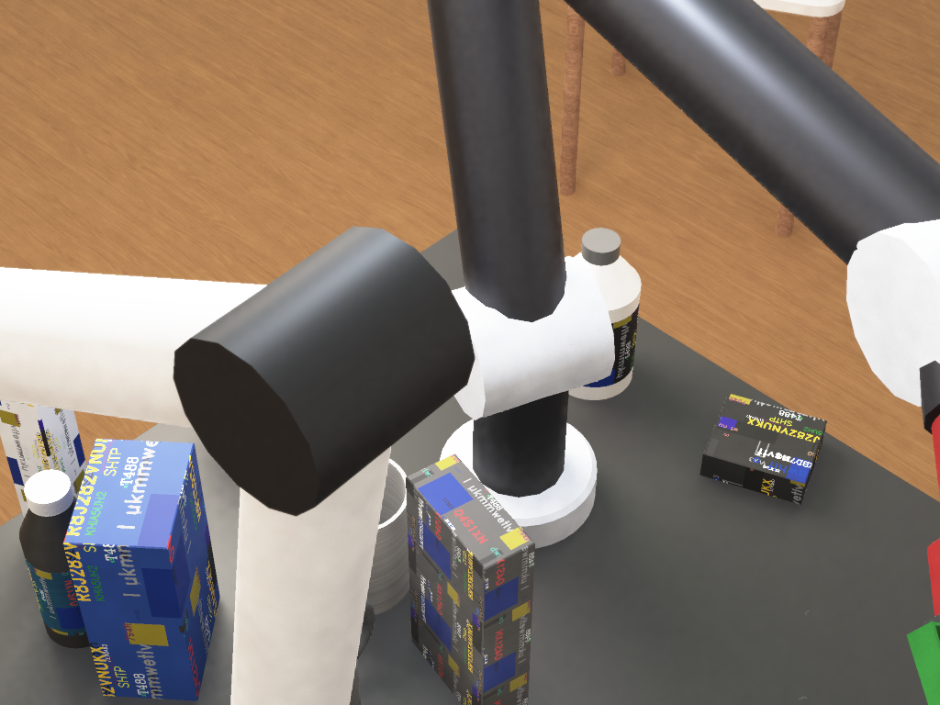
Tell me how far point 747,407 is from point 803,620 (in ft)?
0.630

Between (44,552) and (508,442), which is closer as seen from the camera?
(44,552)

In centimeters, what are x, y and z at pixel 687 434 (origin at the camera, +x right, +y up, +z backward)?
(17.4, -6.6, -131.9)

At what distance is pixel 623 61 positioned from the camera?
3.106 metres

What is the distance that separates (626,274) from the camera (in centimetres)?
128.6

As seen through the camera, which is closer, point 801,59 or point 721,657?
point 801,59

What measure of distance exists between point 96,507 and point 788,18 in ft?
8.229

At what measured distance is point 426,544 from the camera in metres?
1.067

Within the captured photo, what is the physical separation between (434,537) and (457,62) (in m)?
0.301

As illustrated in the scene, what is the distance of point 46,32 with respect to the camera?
323.0 centimetres

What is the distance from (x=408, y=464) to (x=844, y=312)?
1.510 meters

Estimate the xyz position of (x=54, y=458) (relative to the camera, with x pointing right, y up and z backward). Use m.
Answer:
(-0.297, -0.076, -1.176)

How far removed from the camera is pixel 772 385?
2529mm

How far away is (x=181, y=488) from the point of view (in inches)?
41.59

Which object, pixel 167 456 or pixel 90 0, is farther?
pixel 90 0

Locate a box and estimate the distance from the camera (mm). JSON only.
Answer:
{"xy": [144, 568], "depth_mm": 1036}

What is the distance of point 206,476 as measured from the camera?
128.6 centimetres

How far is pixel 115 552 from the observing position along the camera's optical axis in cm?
102.7
